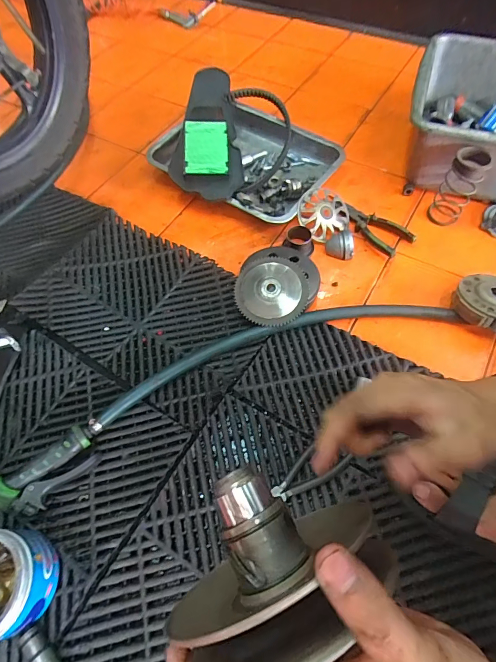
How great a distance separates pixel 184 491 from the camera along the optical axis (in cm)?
47.8

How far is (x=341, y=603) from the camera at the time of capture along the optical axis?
148mm

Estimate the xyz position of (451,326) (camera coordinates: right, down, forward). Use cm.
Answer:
(32.0, -0.8, 57.8)

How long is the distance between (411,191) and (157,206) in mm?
500

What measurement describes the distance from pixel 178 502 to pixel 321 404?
9.26 inches

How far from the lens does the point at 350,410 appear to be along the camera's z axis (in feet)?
0.782

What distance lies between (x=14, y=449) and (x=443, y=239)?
77.6 centimetres

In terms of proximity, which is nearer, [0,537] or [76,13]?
[0,537]

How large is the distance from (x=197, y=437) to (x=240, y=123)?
67.4 centimetres

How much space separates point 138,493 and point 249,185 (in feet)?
1.899

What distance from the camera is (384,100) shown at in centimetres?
86.4

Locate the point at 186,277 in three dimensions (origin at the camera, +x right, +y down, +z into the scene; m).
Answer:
(-0.108, -0.095, 0.647)

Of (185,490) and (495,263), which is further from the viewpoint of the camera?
(495,263)

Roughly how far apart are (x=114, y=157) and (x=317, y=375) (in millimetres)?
685

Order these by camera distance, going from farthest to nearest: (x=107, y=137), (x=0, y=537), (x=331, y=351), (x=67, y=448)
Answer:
(x=107, y=137) > (x=331, y=351) > (x=67, y=448) > (x=0, y=537)

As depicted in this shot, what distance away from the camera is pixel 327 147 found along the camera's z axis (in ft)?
2.459

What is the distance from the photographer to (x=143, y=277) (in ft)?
2.144

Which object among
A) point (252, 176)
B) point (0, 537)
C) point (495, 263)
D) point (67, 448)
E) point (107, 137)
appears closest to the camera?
point (0, 537)

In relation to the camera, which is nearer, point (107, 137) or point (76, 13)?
point (76, 13)

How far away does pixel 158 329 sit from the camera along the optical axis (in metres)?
0.603

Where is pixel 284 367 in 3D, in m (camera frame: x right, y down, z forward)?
(0.056, 0.056, 0.566)

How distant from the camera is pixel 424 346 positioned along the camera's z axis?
1.914ft

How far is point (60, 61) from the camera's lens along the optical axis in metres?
0.617
